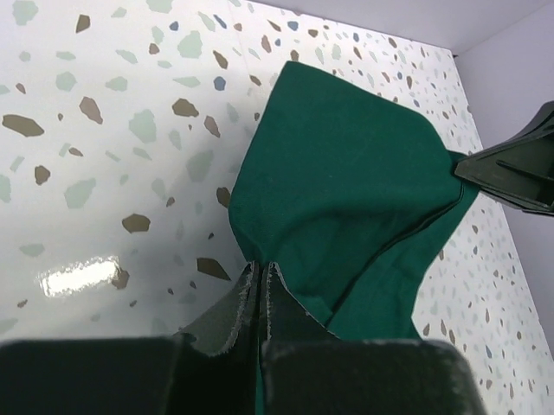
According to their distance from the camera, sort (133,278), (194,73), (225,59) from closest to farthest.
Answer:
1. (133,278)
2. (194,73)
3. (225,59)

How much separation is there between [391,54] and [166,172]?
0.424 m

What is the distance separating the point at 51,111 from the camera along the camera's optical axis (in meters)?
0.222

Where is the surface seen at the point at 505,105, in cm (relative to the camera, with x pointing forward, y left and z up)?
(67.3, -44.9, 21.1)

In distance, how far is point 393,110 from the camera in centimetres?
22.6

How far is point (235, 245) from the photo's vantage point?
28.4 centimetres

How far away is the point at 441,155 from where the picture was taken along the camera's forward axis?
0.826 feet

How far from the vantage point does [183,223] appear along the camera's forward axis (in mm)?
261

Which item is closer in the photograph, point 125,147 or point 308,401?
point 308,401

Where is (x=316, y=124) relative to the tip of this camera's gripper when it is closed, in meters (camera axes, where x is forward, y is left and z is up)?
(0.069, -0.030, 0.080)

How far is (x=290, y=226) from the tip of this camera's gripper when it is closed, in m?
0.023

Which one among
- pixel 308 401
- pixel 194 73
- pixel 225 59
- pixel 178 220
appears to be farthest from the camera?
pixel 225 59

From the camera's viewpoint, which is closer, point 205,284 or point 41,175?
point 41,175

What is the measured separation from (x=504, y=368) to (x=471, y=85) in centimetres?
55.2

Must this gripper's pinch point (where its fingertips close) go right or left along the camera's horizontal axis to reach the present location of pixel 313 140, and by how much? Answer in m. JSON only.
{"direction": "right", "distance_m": 0.027}

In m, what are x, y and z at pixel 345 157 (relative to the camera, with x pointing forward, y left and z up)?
(0.196, -0.037, 0.031)

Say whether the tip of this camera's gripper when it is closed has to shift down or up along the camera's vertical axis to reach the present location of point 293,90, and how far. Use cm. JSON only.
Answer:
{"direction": "up", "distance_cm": 11.1}

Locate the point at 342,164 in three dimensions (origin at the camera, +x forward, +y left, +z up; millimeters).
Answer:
(192, -34, 26)

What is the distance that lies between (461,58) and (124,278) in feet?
2.581

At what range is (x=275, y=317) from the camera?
85 millimetres

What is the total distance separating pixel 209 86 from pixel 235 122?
3.8 centimetres

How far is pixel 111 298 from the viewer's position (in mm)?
220

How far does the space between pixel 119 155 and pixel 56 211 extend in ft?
0.187

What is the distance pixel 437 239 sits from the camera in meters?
0.252

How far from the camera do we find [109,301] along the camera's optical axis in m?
0.219

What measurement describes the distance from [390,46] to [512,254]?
0.447 meters
